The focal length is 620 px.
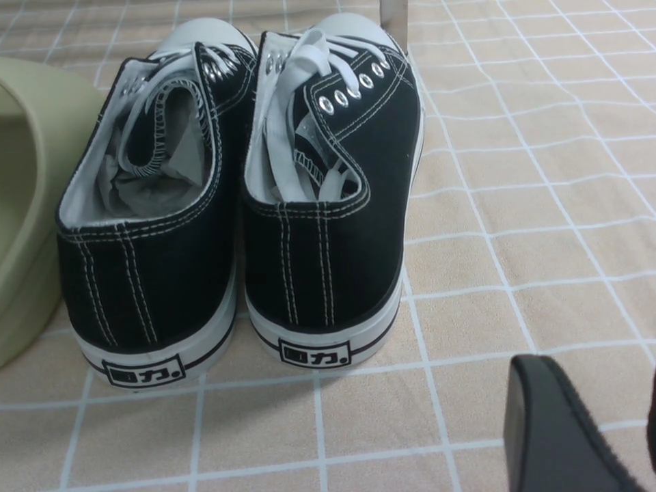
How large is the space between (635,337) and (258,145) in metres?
0.19

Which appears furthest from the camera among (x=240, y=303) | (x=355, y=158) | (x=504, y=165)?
(x=504, y=165)

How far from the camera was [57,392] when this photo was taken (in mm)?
286

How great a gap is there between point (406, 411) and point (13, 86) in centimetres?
21.8

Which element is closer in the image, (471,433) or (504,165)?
(471,433)

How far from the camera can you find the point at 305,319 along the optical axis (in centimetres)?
25.2

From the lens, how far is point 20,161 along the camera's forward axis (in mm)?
370

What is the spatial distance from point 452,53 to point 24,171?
338mm

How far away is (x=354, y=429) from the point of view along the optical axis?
254mm

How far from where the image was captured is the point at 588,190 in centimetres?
36.1

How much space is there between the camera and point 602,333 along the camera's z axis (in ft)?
0.92

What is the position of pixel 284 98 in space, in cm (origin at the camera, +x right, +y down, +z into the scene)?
(-1.8, -6.0, 25.4)

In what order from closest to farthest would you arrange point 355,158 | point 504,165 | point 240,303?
point 355,158 → point 240,303 → point 504,165

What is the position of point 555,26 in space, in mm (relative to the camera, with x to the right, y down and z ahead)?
(199, -192, 540)

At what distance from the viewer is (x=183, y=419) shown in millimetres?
267

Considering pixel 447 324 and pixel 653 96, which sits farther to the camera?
pixel 653 96

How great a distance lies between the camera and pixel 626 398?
253mm

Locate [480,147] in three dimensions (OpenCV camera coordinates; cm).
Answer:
(10.1, -6.5, 40.6)

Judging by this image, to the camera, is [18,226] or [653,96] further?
[653,96]

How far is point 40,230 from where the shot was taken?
0.27 metres

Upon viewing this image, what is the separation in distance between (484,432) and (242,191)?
0.14 meters

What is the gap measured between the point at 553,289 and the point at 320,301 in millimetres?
129

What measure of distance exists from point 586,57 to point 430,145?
0.591ft
